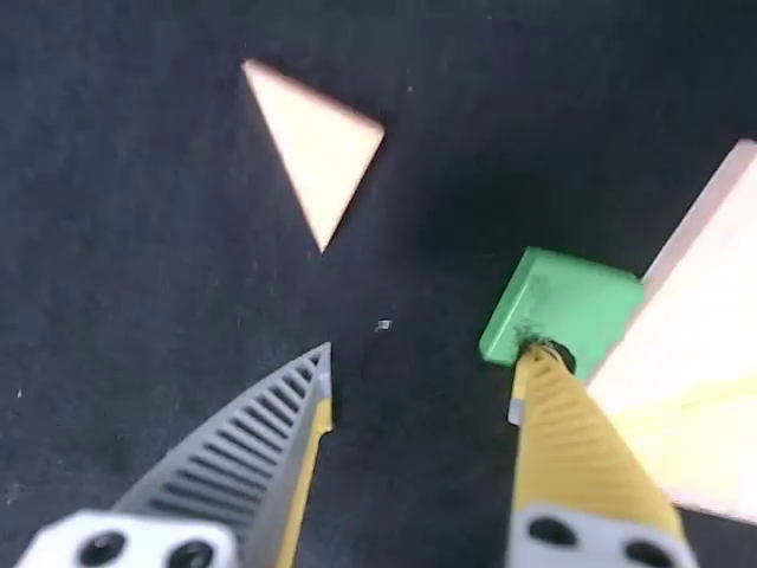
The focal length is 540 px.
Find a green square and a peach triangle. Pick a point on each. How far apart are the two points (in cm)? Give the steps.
Green square: at (567, 305), depth ≈ 14.3 cm
Peach triangle: at (317, 142), depth ≈ 12.6 cm
Offset in the image plane ≈ 7.6 cm
Depth offset = 14.3 − 12.6 = 1.7 cm
Straight-line distance = √(offset in the image plane² + depth offset²) = √(7.6² + 1.7²) = 7.8 cm
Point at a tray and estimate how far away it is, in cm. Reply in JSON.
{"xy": [710, 333], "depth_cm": 15.4}
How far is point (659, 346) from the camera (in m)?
0.158
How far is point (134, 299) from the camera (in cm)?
15.1
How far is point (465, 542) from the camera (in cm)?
21.3
